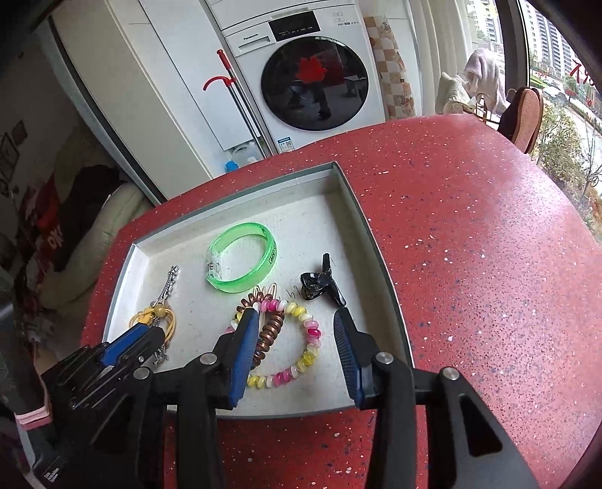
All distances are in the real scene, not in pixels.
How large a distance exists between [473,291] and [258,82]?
3.566 ft

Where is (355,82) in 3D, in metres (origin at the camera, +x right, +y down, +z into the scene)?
(0.281, -0.812, 0.824)

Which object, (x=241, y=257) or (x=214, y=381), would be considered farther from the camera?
(x=241, y=257)

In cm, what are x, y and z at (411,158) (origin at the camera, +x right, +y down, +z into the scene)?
(14.3, -12.1, 24.0)

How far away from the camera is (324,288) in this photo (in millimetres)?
166

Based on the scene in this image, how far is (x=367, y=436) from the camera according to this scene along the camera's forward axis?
0.358 ft

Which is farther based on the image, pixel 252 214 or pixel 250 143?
pixel 250 143

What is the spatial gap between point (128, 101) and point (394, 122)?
896mm

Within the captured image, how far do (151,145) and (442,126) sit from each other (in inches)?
37.85

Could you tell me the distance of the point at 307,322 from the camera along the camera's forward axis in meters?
0.158

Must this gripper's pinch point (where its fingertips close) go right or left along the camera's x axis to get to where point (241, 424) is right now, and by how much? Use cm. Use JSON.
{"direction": "left", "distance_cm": 4.1}

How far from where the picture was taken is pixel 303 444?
11.7 cm

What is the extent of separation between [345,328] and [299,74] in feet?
3.568

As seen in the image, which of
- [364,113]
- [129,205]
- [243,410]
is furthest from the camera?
[364,113]

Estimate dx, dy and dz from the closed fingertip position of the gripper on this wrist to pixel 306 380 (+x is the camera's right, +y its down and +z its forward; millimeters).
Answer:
(7, 48, 13)

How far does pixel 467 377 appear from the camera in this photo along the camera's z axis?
0.106m

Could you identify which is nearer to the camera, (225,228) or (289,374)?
(289,374)

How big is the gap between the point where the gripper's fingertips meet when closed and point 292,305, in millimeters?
38

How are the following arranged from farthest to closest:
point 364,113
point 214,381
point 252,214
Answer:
point 364,113
point 252,214
point 214,381

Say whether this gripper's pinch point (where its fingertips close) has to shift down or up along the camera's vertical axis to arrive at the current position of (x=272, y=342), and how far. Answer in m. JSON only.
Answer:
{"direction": "down", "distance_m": 0.026}

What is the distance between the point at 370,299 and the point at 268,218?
142mm

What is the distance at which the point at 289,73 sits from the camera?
78.5 centimetres

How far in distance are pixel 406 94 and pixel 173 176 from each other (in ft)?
3.981

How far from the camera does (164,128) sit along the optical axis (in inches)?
26.75

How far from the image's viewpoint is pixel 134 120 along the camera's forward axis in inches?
24.21

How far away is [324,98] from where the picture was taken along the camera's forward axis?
2.923ft

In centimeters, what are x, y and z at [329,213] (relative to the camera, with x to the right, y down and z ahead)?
(3.4, -4.3, 22.3)
